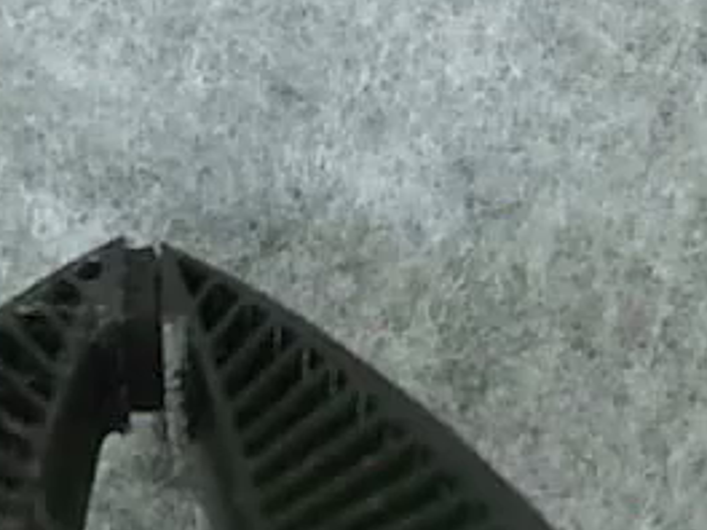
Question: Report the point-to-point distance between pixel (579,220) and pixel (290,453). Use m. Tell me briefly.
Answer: The distance from pixel (579,220) to pixel (290,453) is 0.068m.

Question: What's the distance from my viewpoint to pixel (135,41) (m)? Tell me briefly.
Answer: In this image, the depth of pixel (135,41) is roughly 0.143m.

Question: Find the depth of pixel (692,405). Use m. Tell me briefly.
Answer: The range from the camera to pixel (692,405) is 0.164m.

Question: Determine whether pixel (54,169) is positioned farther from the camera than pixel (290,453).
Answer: Yes

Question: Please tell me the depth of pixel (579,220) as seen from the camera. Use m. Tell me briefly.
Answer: Pixel (579,220) is at a depth of 0.160m.

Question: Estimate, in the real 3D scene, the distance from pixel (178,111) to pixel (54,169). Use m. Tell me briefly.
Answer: A straight line from pixel (178,111) to pixel (54,169) would be 0.016m long.

